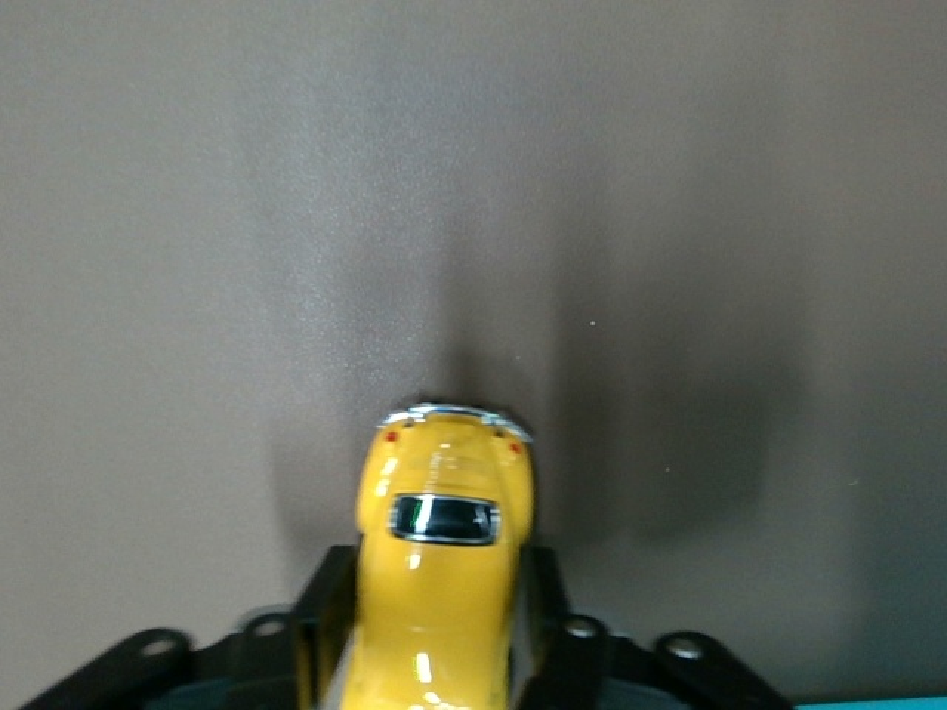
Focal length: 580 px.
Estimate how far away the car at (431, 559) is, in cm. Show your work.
Physical size: about 3.9 cm
Opposite edges: (359, 554), (518, 566)
Apparent size = sqrt((518 - 359)^2 + (566 - 554)^2) = 159 px
Depth = focal length * physical size / apparent size = 580 * 3.9 / 159 = 14.2 cm
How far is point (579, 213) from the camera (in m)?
0.15
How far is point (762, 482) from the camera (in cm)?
16.2
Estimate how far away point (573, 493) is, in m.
0.16
